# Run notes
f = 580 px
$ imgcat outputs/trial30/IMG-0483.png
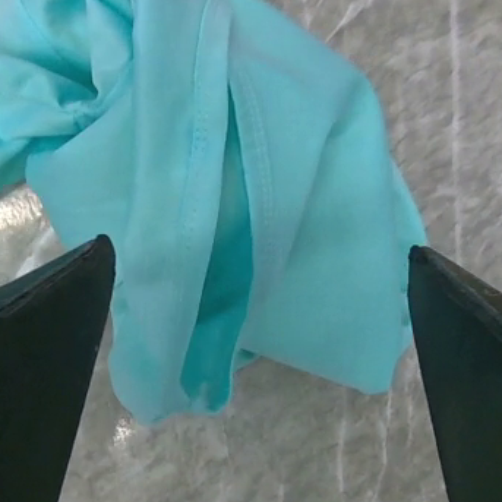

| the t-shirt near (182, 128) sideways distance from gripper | left 0.034 m |
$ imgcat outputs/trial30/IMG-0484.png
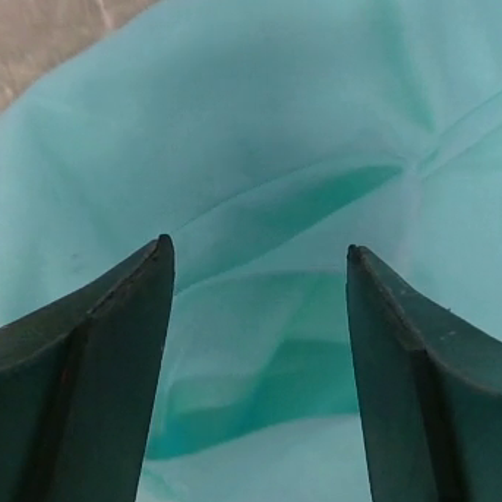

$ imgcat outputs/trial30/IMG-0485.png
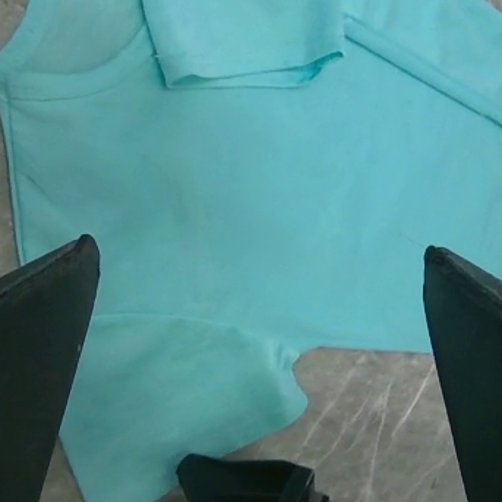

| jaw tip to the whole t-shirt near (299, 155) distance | 0.278 m |
